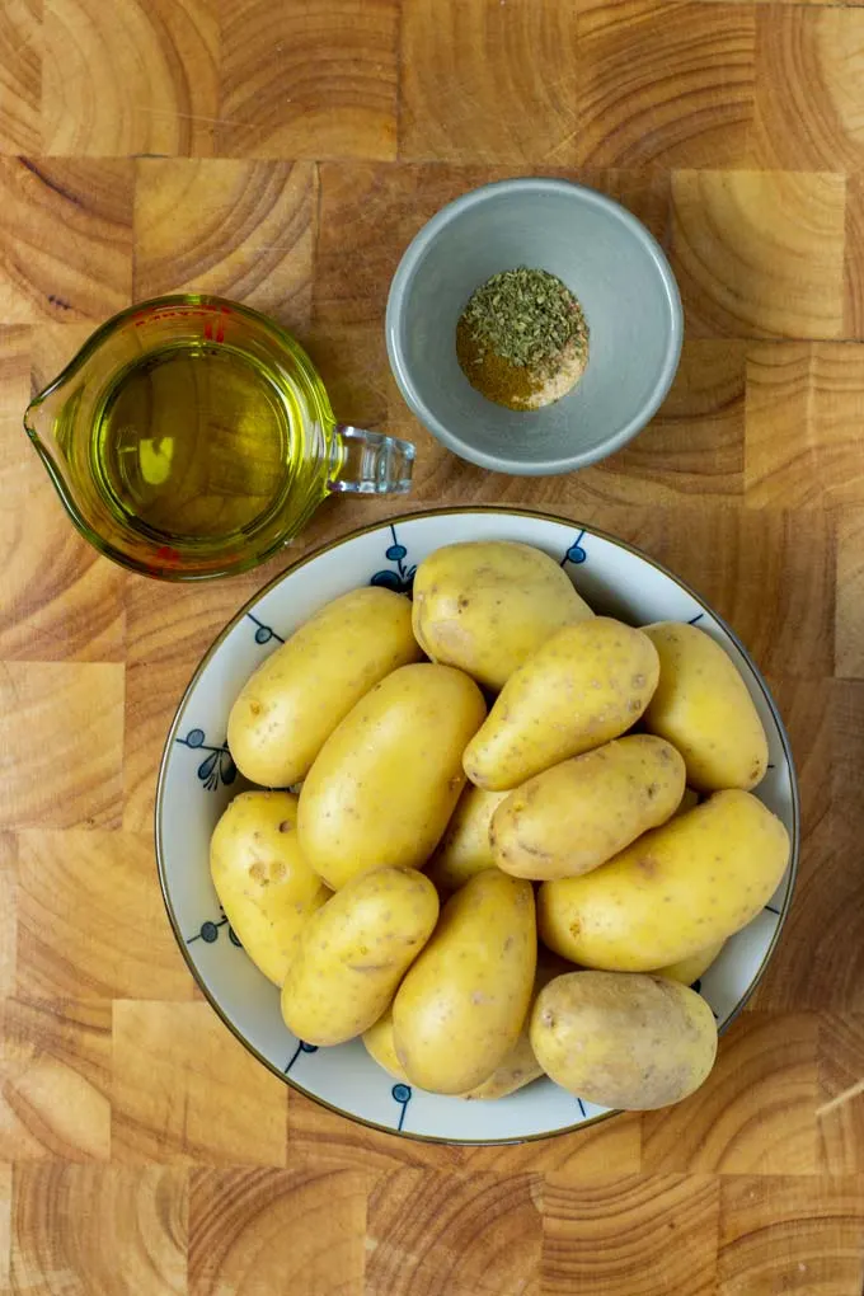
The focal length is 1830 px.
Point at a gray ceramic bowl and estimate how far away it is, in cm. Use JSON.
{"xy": [604, 296], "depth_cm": 67.8}
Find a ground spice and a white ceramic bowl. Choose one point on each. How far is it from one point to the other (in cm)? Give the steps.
Ground spice: pixel (522, 338), depth ≈ 68.2 cm
White ceramic bowl: pixel (217, 783), depth ≈ 63.6 cm
Gap across the image ≈ 19.5 cm
Depth gap = 68.2 - 63.6 = 4.6 cm
Straight-line distance = √(gap across the image² + depth gap²) = √(19.5² + 4.6²) = 20.0 cm
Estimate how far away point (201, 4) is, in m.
0.680
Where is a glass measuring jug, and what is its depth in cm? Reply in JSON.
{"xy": [200, 438], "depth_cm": 67.7}
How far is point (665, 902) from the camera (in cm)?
57.5
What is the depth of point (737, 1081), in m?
0.689
